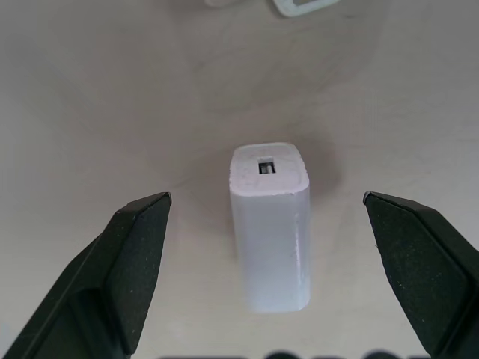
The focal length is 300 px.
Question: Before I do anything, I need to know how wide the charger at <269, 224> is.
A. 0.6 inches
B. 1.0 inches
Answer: B. 1.0 inches

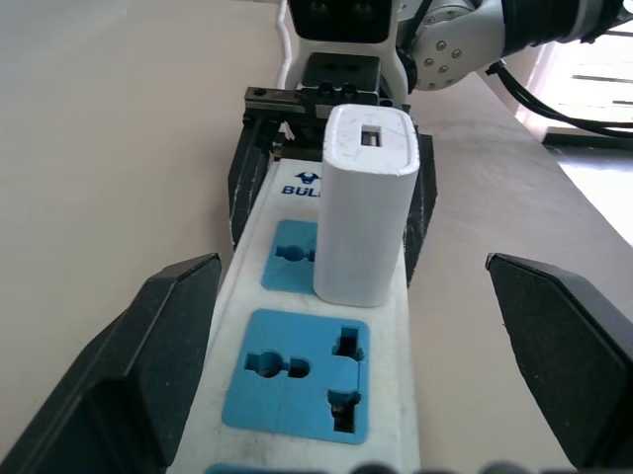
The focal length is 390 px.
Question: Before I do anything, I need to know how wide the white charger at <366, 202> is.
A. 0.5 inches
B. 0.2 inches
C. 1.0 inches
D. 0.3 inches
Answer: C. 1.0 inches

